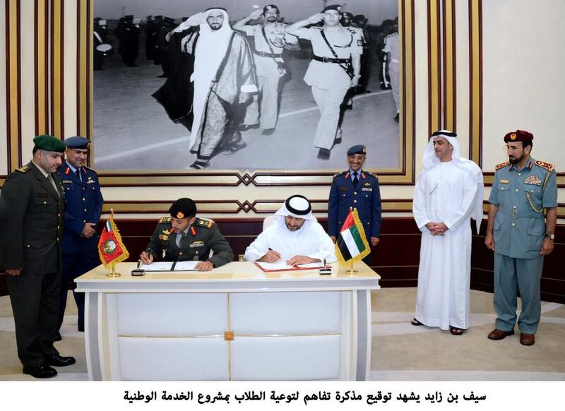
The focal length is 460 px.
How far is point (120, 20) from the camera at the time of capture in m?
5.78

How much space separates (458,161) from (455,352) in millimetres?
1753

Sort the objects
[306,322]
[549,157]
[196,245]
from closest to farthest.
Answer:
[306,322] → [196,245] → [549,157]

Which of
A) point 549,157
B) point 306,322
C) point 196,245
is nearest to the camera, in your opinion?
point 306,322

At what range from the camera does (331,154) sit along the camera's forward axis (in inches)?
234

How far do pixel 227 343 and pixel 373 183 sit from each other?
2.92 metres

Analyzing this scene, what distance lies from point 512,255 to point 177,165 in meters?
3.94

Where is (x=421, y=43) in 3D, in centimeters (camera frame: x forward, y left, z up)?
(590, -178, 207)

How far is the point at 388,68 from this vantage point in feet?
19.4

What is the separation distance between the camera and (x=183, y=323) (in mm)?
2887

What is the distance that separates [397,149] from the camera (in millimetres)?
5957

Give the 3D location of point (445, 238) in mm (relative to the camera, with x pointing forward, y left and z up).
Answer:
(4344, -1536, -308)

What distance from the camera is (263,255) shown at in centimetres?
358

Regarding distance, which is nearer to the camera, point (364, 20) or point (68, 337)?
point (68, 337)

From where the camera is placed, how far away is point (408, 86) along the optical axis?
19.3 feet

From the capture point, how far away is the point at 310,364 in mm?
2877

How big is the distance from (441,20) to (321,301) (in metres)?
4.53

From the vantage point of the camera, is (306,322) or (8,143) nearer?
(306,322)

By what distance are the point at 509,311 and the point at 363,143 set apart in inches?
107

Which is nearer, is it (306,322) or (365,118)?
(306,322)

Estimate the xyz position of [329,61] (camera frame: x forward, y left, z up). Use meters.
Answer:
(5.88, -0.60, 1.84)

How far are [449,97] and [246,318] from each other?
4.31m

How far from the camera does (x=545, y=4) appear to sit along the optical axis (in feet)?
18.2
